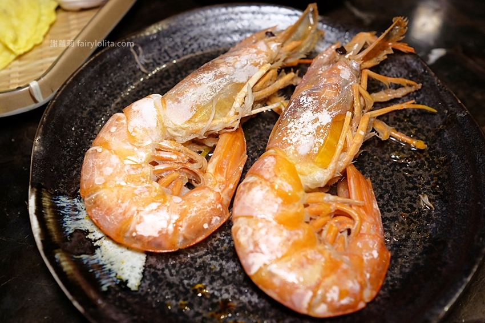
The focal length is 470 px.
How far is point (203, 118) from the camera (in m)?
0.20
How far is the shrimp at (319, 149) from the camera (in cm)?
20.6
